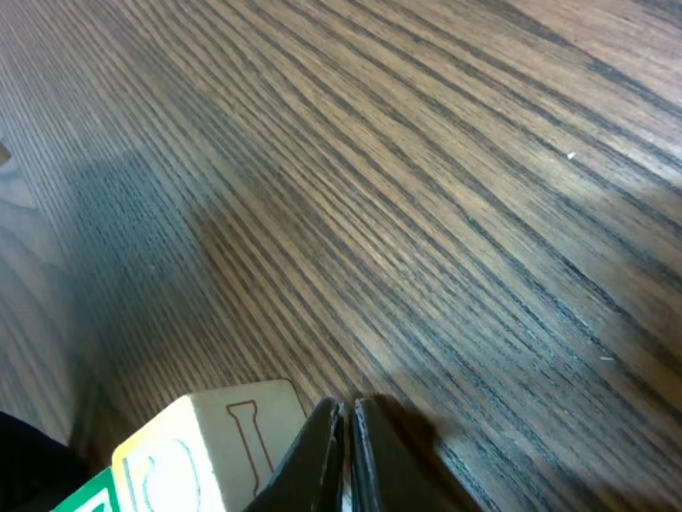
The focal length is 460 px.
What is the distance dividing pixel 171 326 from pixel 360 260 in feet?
0.229

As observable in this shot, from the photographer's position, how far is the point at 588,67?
84mm

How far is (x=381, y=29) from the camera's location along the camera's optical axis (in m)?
0.111

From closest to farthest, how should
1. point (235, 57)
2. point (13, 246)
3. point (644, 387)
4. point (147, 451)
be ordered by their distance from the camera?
point (644, 387)
point (147, 451)
point (235, 57)
point (13, 246)

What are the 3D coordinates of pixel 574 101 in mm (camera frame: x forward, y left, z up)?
(85, -44, 29)

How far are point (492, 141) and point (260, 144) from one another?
0.065 metres

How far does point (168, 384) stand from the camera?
139 mm

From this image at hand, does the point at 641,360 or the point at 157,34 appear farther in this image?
the point at 157,34

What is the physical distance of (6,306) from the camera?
209mm

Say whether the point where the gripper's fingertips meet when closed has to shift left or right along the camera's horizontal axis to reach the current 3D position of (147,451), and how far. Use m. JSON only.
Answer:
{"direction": "left", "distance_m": 0.041}

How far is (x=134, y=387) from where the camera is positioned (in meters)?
0.148

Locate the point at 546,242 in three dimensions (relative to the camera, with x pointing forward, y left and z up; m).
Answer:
(0.085, -0.038, 0.002)

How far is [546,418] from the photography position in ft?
0.266

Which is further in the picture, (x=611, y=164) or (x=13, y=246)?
(x=13, y=246)

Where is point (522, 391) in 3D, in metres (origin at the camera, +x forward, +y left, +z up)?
(0.084, -0.033, -0.025)

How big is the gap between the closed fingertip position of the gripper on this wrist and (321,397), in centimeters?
1.4

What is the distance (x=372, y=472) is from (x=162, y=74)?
0.497 feet

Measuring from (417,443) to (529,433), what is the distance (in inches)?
0.89

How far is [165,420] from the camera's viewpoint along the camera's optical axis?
9.3cm

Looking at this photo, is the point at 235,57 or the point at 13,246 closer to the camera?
the point at 235,57

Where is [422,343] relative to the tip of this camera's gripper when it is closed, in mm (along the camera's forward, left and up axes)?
(1, -16, 16)

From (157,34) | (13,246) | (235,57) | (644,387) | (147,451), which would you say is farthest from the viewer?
(13,246)

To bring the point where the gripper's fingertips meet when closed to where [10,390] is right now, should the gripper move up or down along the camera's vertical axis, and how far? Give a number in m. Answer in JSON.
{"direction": "down", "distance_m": 0.023}

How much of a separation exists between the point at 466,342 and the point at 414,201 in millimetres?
32

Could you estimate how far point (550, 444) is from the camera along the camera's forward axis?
0.263 feet

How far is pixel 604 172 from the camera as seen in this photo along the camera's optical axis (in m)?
0.081

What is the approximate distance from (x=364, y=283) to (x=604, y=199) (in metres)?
0.051
